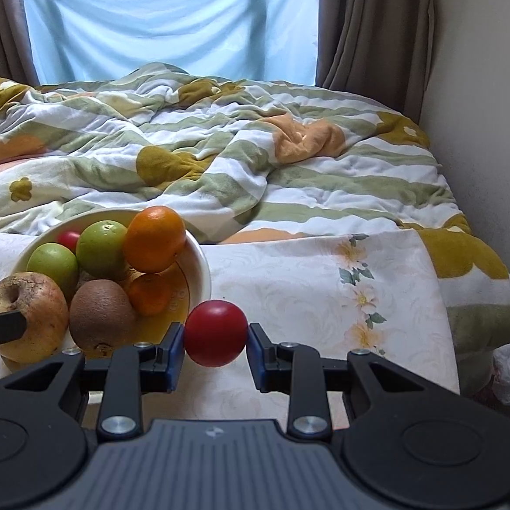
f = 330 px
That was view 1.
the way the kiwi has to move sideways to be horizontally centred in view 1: right.
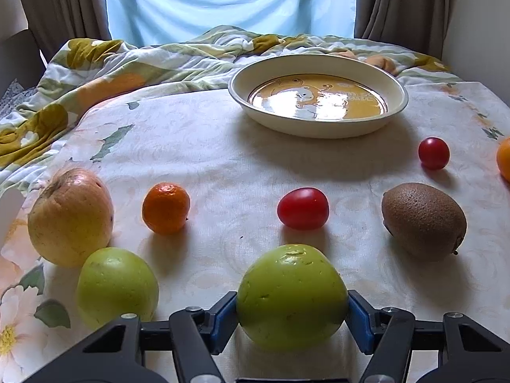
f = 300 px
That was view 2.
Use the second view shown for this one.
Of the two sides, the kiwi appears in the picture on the right.
